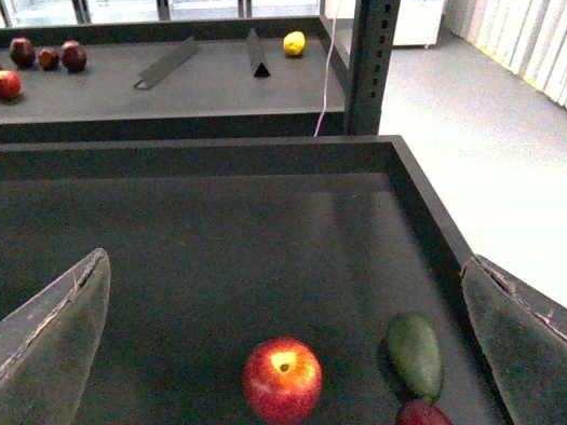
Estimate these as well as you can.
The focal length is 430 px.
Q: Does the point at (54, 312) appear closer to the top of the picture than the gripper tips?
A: No.
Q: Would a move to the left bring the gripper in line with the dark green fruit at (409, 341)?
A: No.
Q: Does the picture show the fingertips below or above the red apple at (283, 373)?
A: Above.
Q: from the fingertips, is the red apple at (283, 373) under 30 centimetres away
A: No.
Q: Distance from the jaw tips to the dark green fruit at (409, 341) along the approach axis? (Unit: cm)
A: Approx. 24.1 centimetres.
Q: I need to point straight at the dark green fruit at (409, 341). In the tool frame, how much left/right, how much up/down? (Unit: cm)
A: 16.7 centimetres to the right, 33.1 centimetres down.
